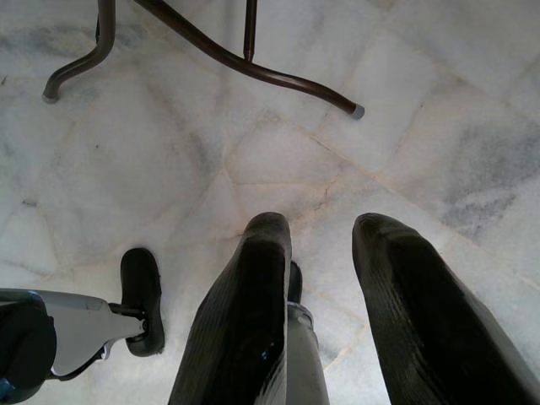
The tiled floor at (405, 126) appears at a camera distance of 64.7 cm.
The point at (462, 110) sits 64.4 cm from the camera.
The point at (358, 71) and the tiled floor at (405, 126) sit about 14.3 cm from each other.
